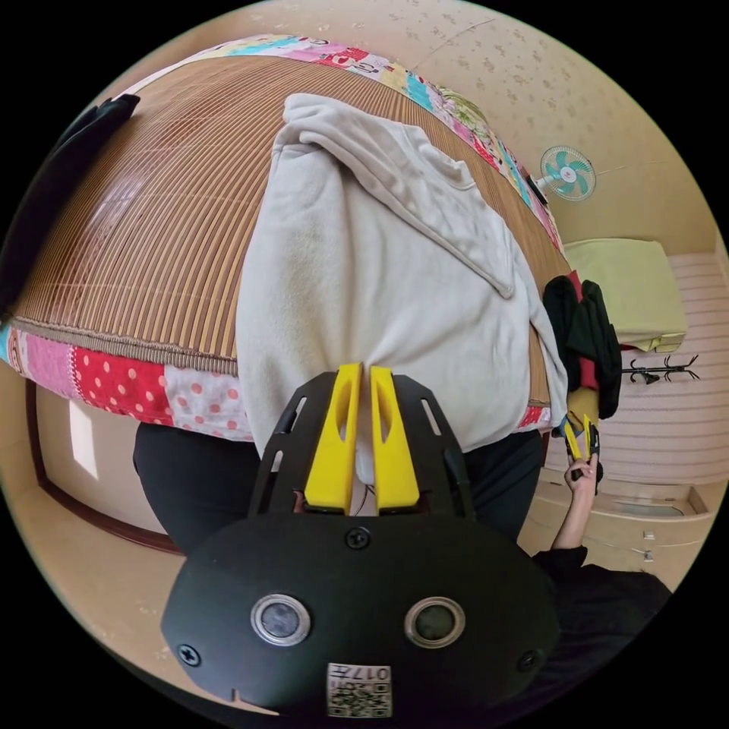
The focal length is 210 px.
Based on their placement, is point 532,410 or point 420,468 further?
point 532,410

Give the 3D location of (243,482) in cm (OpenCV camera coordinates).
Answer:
(-12.2, 10.9, 17.6)

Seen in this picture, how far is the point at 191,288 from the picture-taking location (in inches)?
4.80

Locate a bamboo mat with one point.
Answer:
(153, 228)

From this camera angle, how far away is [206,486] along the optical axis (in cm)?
14.9

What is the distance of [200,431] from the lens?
14.9cm

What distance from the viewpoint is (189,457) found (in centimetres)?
14.9

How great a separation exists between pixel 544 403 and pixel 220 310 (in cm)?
65.7

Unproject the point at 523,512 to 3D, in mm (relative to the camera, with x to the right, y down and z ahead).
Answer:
(404, 361, 390)

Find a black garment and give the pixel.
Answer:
(45,198)

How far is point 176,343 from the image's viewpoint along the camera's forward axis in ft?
0.381

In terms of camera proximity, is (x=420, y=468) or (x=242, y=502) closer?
(x=420, y=468)

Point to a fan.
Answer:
(568, 171)

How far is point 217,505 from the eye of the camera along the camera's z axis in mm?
148

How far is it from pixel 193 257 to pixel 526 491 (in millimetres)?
735

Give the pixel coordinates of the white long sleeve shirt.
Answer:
(380,259)

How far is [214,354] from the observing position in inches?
5.12

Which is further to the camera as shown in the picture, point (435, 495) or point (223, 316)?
point (223, 316)

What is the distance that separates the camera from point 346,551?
0.042 m

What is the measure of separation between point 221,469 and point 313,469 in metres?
0.165

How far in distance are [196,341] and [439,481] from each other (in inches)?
6.63
